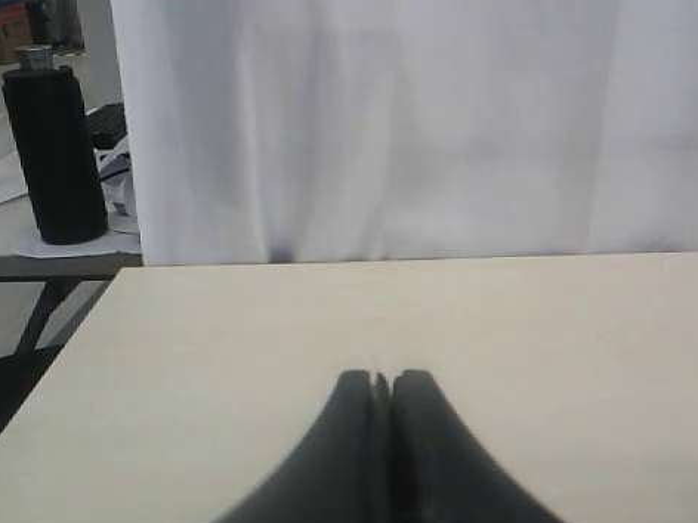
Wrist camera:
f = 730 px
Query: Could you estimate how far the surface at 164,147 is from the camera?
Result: 64.1 cm
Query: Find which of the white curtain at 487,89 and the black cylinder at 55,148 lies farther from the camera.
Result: the black cylinder
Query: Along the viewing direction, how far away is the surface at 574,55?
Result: 59.7 cm
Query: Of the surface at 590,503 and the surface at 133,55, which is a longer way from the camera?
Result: the surface at 133,55
